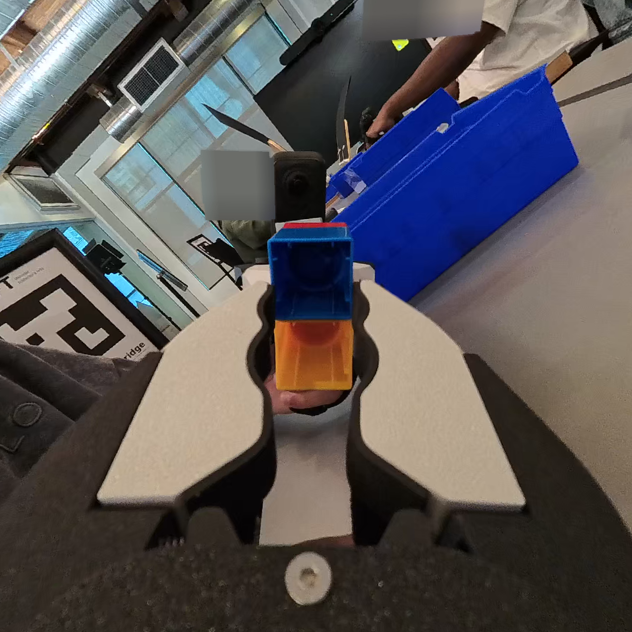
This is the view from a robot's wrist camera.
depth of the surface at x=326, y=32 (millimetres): 3516
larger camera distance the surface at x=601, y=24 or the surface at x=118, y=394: surface at x=601, y=24
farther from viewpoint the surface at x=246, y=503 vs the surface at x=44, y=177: surface at x=44, y=177
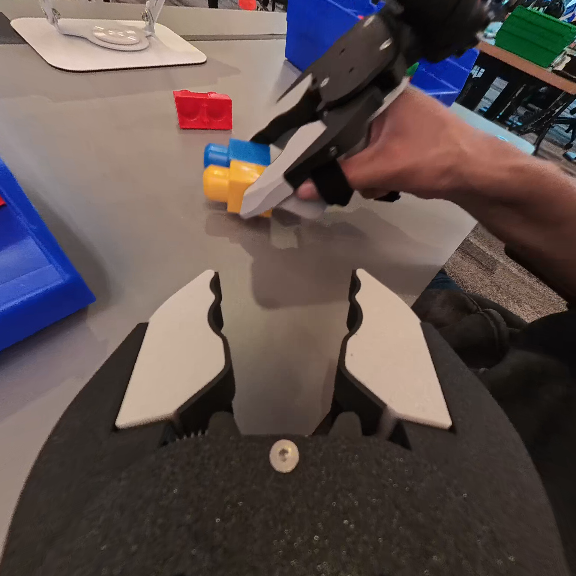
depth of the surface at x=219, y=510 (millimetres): 42
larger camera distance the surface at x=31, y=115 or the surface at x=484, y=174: surface at x=31, y=115
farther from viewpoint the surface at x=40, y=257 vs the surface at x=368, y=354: surface at x=40, y=257
